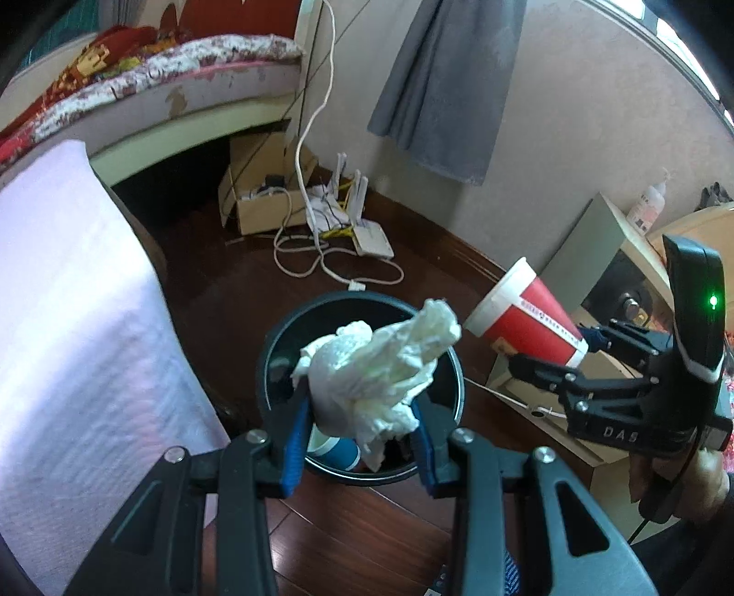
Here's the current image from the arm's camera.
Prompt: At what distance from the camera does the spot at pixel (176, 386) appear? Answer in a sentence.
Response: Seen from the camera, the spot at pixel (176, 386) lies at a depth of 15.0 centimeters.

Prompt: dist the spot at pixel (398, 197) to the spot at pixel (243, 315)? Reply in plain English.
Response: Straight-line distance, the spot at pixel (398, 197) to the spot at pixel (243, 315): 59.6 centimeters.

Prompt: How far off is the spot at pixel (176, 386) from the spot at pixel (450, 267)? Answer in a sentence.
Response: The spot at pixel (176, 386) lies at a distance from the spot at pixel (450, 267) of about 81.1 centimeters.

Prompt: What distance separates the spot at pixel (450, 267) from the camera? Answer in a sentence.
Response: From where the picture was taken, the spot at pixel (450, 267) is about 82.9 centimeters away.

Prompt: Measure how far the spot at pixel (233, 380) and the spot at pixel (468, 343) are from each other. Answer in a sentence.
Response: In the real scene, the spot at pixel (233, 380) and the spot at pixel (468, 343) are separated by 56.5 centimeters, point to point.

